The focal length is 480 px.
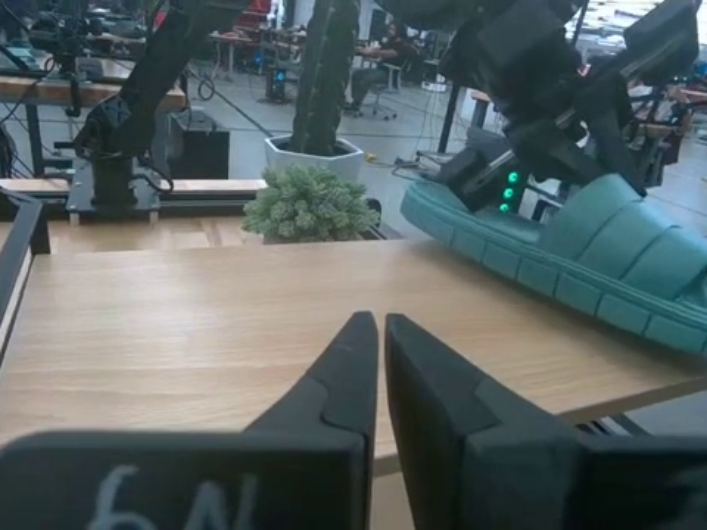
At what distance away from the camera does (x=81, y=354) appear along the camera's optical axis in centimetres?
21.1

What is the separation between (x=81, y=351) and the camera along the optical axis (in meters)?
0.213

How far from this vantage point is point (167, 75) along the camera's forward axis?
2.013ft

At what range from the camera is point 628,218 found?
0.295 m

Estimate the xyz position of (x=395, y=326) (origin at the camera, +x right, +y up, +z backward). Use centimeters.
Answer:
(0.8, -1.2, -9.5)

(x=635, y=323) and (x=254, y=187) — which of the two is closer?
(x=635, y=323)

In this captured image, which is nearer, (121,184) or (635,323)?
(635,323)

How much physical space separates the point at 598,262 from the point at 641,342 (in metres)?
0.061

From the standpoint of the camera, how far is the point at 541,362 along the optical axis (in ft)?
0.876

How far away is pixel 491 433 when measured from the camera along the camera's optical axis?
0.188 ft

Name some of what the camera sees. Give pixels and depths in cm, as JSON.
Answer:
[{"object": "slide", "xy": [600, 252], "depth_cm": 29.1}]

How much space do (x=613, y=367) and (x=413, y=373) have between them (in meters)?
0.242

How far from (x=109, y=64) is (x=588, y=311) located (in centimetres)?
221.2

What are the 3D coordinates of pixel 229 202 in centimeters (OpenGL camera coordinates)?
(-21.0, 10.5, -80.0)

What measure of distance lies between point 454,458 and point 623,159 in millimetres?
331

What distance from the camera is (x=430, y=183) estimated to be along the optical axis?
39.2 centimetres

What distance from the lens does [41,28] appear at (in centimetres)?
181.4

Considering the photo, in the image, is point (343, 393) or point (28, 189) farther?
point (28, 189)
